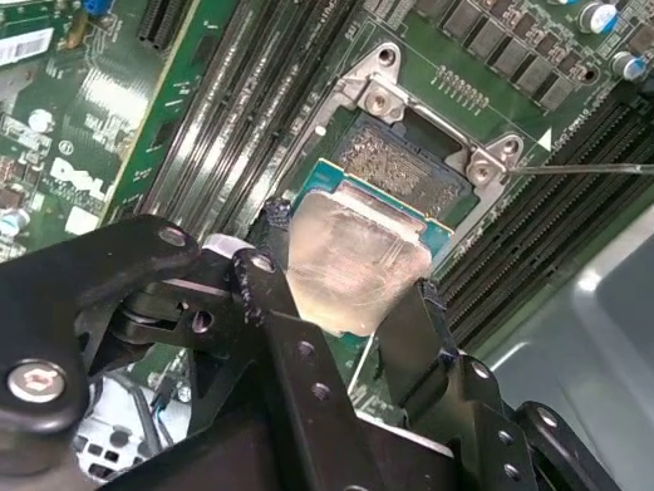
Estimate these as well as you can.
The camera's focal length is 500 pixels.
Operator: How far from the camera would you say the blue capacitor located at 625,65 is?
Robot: Around 157 millimeters.
